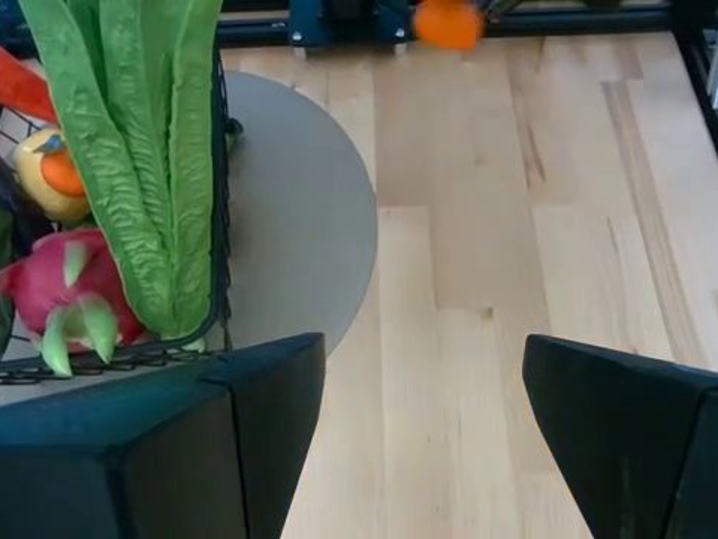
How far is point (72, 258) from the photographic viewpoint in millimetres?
331

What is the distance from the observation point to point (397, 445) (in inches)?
14.51

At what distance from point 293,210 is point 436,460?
251mm

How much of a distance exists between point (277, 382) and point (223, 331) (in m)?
0.347

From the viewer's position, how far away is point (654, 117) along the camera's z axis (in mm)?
480

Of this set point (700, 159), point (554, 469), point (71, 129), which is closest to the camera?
point (71, 129)

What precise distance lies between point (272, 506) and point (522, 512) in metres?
0.326

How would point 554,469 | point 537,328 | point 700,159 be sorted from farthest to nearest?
point 700,159 → point 537,328 → point 554,469

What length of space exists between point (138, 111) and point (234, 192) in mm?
239

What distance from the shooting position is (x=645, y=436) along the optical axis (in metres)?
0.070

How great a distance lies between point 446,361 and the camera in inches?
15.44

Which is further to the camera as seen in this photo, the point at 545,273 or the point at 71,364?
the point at 545,273

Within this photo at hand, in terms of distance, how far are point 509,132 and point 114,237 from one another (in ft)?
1.218

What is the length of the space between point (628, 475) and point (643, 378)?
1.6cm

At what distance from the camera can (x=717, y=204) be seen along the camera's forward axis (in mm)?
435

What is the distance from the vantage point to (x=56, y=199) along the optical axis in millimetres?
398

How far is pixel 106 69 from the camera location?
21.7 cm

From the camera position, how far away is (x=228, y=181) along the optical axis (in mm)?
473

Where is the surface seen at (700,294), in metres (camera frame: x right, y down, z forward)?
(0.296, 0.021, 0.401)

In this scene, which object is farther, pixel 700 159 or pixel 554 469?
pixel 700 159

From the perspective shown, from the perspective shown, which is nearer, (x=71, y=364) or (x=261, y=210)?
(x=71, y=364)

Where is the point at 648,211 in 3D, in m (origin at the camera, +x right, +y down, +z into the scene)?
(0.270, -0.054, 0.436)

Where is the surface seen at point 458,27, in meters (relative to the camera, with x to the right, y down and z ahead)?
(0.108, -0.260, 0.516)
